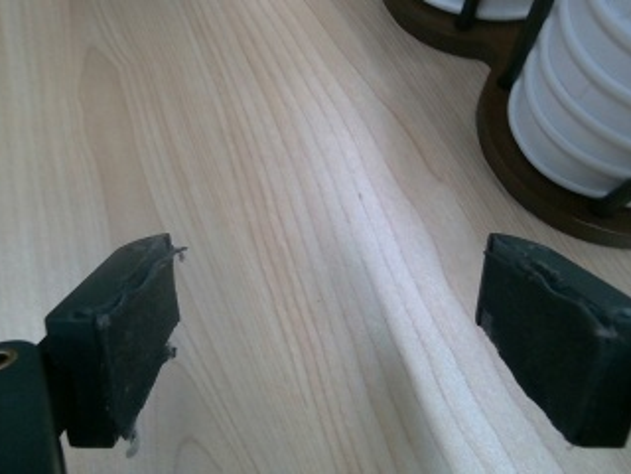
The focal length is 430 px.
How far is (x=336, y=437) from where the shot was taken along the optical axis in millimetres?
146

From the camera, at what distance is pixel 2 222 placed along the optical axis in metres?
0.185

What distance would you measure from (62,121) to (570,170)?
0.737 ft

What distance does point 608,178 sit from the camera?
14.8 centimetres

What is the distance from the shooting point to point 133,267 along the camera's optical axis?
7.8cm

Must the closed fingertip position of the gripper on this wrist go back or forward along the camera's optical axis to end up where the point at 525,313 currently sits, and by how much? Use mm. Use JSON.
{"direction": "back", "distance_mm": 30}

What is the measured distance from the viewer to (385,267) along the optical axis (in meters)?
0.169

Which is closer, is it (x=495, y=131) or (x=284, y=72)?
(x=495, y=131)

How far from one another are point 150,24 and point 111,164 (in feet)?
0.292

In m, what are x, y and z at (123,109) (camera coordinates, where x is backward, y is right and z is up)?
(-0.206, -0.095, 0.063)

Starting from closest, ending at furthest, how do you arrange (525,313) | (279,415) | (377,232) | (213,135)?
1. (525,313)
2. (279,415)
3. (377,232)
4. (213,135)

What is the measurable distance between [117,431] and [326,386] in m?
0.095

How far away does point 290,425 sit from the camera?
14.8cm

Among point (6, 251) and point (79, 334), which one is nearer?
point (79, 334)

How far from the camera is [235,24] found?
0.224m

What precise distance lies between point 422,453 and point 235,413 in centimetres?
6.5

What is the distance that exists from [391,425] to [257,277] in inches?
2.84

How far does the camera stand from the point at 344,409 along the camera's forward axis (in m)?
0.150

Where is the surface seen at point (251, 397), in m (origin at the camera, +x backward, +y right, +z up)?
(-0.152, -0.023, -0.058)

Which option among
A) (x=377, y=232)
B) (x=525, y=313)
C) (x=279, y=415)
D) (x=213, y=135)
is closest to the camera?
(x=525, y=313)

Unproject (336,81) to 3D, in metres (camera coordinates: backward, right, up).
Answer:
(-0.205, 0.010, 0.074)

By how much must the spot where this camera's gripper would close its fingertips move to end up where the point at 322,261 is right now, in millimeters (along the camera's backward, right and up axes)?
(-58, 0, -3)

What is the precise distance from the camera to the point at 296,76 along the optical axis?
0.208 meters

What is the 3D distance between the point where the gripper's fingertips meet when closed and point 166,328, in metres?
0.044

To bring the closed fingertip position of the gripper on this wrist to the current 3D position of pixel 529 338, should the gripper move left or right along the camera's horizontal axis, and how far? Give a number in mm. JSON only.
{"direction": "right", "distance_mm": 37}

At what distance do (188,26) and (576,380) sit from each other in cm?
23.4
